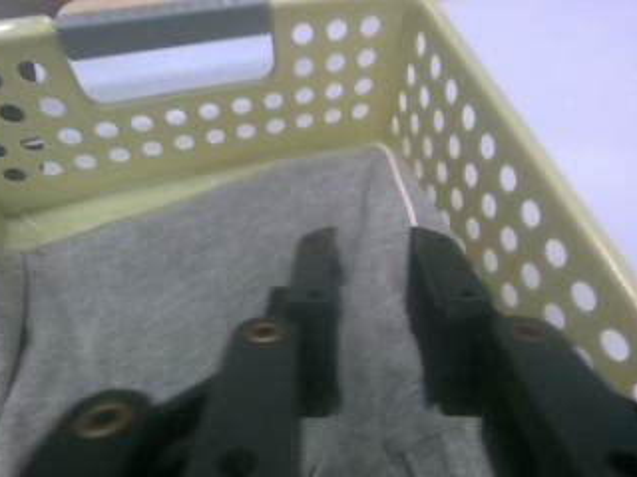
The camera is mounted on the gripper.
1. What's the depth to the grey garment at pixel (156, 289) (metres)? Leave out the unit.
0.172
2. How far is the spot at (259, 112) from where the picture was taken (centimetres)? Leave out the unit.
20.4
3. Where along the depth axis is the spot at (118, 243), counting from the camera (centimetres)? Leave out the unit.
18.3
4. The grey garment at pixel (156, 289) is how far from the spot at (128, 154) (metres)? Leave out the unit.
0.070
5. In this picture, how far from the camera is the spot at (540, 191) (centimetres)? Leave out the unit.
13.0
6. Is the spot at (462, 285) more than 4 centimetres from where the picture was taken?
yes
